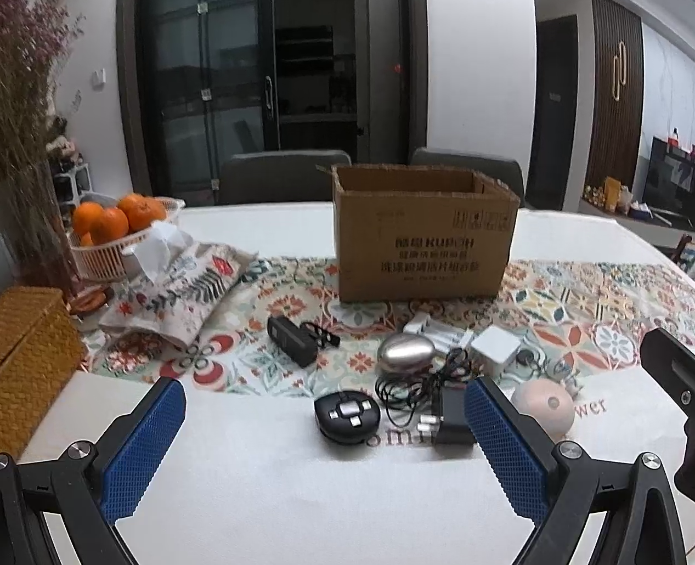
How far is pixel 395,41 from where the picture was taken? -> The depth of pixel 395,41 is 55.2 inches.
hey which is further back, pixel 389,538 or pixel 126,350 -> Of the two, pixel 389,538 and pixel 126,350, the farther is pixel 126,350.
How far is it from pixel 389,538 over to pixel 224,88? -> Taking depth into account, pixel 389,538 and pixel 224,88 are 71.1 inches apart.
